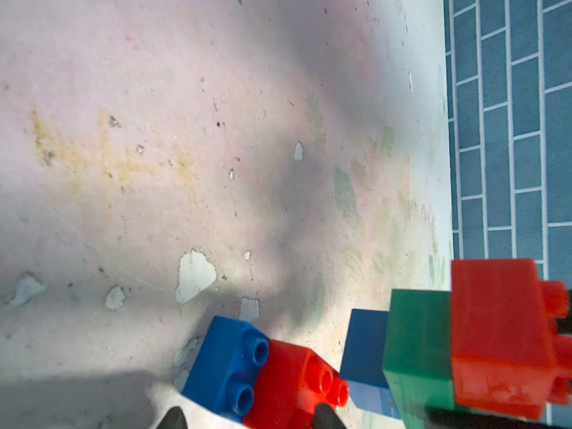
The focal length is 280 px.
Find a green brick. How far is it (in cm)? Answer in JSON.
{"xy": [418, 327], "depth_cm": 10.1}
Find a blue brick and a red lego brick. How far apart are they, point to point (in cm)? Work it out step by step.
Blue brick: at (233, 353), depth ≈ 10.0 cm
Red lego brick: at (514, 362), depth ≈ 7.8 cm
Difference across the image ≈ 7.9 cm
Depth difference = 10.0 - 7.8 = 2.2 cm
Distance = √(difference across the image² + depth difference²) = √(7.9² + 2.2²) = 8.2 cm
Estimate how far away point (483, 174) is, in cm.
57.5
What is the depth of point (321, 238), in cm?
17.6
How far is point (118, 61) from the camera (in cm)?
8.8
